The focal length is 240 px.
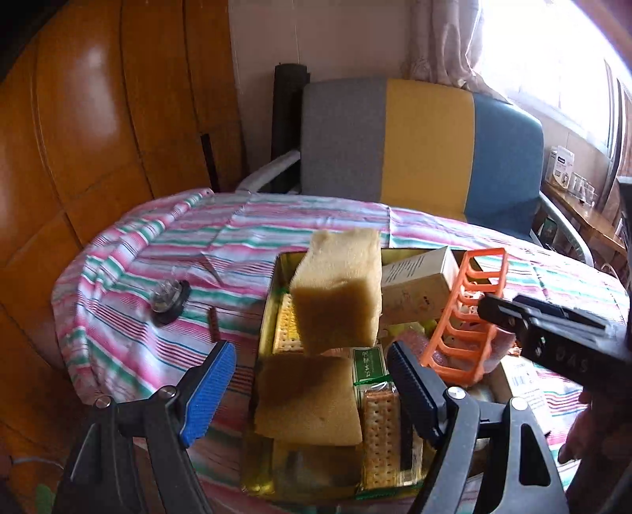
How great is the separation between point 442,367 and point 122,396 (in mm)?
356

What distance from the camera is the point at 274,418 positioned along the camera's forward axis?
15.8cm

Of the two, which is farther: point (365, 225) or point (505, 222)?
point (505, 222)

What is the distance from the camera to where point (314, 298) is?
5.98 inches

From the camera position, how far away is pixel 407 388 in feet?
0.281

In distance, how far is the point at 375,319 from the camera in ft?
0.509

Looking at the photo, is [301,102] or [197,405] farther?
[301,102]

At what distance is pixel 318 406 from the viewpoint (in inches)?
6.37

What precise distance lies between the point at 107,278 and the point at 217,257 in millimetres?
250

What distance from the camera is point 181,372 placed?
0.786 feet

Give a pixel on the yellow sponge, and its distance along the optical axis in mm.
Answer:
[336,292], 147 mm

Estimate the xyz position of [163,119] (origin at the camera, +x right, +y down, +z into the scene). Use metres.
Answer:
(-0.634, -0.679, 0.742)

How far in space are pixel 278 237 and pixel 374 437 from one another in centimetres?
36.1

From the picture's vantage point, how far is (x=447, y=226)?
0.436m

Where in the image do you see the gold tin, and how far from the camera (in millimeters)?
(272, 304), 262 millimeters

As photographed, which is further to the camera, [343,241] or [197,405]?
[343,241]

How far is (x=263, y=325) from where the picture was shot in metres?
0.226

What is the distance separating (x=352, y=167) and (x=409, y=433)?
100.2 cm

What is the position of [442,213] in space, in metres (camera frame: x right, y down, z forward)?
(0.543, -0.259, 0.867)
